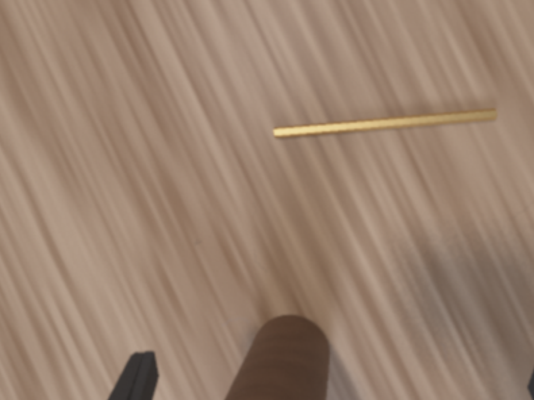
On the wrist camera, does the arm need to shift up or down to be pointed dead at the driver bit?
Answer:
up
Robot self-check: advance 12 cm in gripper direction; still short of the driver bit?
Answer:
No
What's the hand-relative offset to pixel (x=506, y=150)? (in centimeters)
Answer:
5.6 to the right; 1.4 up; 7.4 forward
